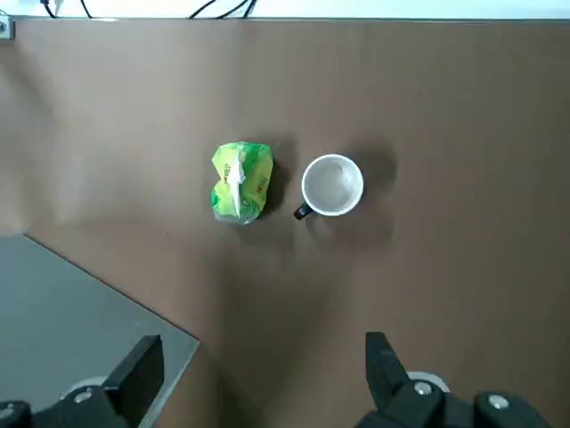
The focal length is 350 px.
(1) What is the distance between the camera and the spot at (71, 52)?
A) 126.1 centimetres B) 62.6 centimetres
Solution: B
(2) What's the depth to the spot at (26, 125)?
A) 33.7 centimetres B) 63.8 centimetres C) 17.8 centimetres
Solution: B
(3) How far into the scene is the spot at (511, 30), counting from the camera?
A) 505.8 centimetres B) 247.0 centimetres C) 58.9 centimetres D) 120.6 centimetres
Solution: C
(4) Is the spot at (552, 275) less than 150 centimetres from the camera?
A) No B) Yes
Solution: B
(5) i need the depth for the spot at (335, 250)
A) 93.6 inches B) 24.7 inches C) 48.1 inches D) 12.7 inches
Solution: B
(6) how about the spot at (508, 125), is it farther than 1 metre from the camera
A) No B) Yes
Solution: A
